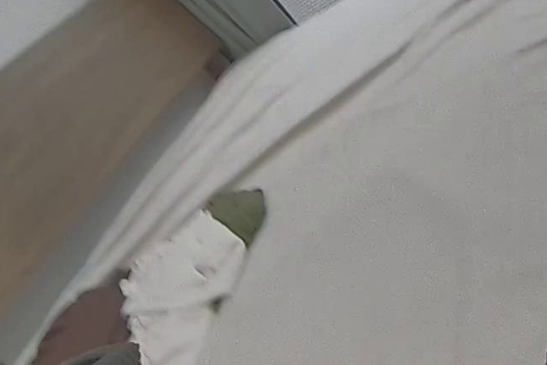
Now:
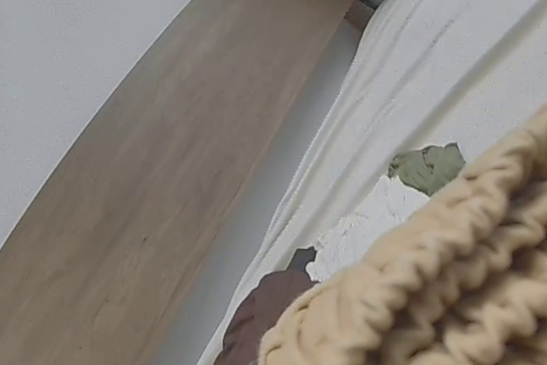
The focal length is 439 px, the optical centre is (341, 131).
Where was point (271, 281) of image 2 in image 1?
[86, 296]
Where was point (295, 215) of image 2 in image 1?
[121, 240]
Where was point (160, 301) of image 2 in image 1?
out of view
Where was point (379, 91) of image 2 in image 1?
[216, 139]
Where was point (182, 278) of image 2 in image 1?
[5, 290]
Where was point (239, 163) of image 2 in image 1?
[76, 187]
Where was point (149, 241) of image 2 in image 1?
out of view
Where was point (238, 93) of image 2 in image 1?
[87, 119]
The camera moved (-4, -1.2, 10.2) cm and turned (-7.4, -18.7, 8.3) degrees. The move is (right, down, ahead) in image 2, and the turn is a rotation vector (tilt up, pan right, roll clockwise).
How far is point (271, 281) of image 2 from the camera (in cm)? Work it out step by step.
In image 1: (86, 296)
Lens distortion: too large to triangulate
Depth ~ 63.0 cm
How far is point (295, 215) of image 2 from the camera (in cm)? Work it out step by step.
In image 1: (121, 240)
Lens distortion: too large to triangulate
Depth ~ 89.8 cm
